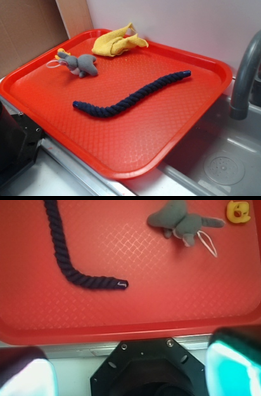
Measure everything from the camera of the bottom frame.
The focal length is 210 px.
Q1. What's the depth to the red tray near (131,319)?
A) 46.0 centimeters
B) 28.9 centimeters
A1. B

Q2. Could you estimate how far pixel (89,239) is from the camera?
A) 59.0 centimeters
B) 29.0 centimeters
C) 119.8 centimeters
D) 14.3 centimeters
A2. B

Q3. From this vantage point, how far off is the grey plush mouse near (184,221)?
A) 46.2 centimeters
B) 25.2 centimeters
A3. B

Q4. Tell me the distance between the yellow duck near (238,212) and the red tray near (131,319).
A) 33.4 centimeters
B) 20.7 centimeters
A4. B

Q5. Please report the distance between the lens and pixel (253,233).
A) 28.7 centimeters
B) 50.8 centimeters
C) 159.3 centimeters
D) 90.0 centimeters
A5. A

